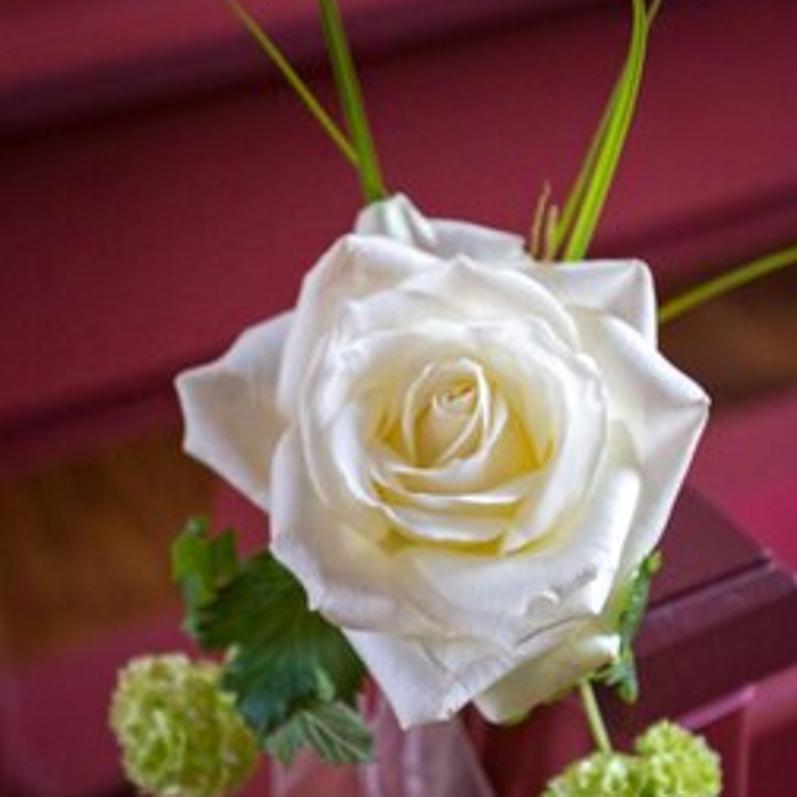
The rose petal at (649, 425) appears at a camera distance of 23.1 inches.
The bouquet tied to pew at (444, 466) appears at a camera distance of 22.3 inches.
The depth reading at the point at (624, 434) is 22.9 inches.
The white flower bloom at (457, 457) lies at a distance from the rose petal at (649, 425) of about 1.7 inches.
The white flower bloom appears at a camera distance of 22.4 inches.
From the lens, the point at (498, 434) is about 22.3 inches away.
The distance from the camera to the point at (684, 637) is 24.9 inches.
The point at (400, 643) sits 22.8 inches from the camera.
